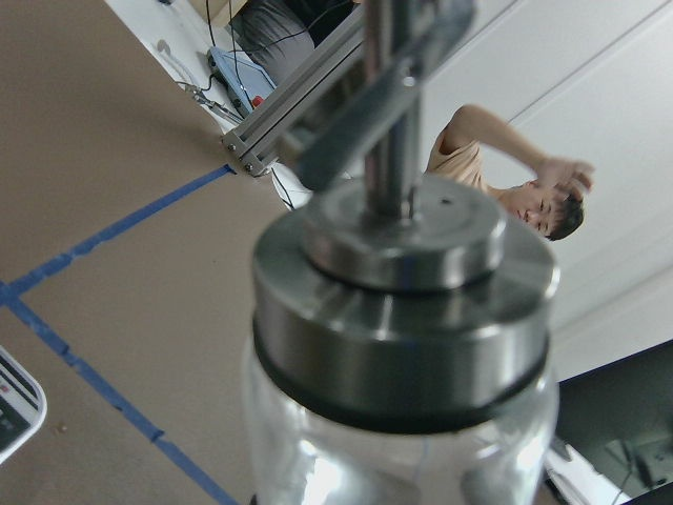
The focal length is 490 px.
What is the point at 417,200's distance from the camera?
20.8 centimetres

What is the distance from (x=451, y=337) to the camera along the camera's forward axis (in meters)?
0.180

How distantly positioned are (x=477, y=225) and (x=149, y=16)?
0.981 m

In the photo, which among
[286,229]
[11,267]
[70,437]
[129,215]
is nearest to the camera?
[286,229]

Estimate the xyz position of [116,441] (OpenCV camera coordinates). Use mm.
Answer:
(-135, 116, 295)

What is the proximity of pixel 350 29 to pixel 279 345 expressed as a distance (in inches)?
17.89

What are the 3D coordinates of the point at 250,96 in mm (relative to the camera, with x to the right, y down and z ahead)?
(-183, -326, 1026)

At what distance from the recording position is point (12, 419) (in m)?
0.238

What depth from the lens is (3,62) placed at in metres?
0.415

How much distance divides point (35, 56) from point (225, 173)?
0.732 ft

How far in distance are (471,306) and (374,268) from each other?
0.137 feet

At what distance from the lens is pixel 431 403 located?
18.6 cm

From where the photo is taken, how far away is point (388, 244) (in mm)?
187

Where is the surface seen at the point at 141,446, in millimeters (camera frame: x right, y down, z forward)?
(-123, 123, 306)

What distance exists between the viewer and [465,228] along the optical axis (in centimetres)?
20.0

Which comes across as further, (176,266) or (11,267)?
(176,266)

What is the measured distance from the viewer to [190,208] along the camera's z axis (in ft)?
1.637

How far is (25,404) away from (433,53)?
0.254m

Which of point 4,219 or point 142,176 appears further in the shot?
point 142,176

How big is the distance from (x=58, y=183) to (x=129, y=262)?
82 mm

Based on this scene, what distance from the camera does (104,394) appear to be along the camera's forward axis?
12.10 inches

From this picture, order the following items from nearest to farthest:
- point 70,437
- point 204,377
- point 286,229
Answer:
point 286,229 < point 70,437 < point 204,377
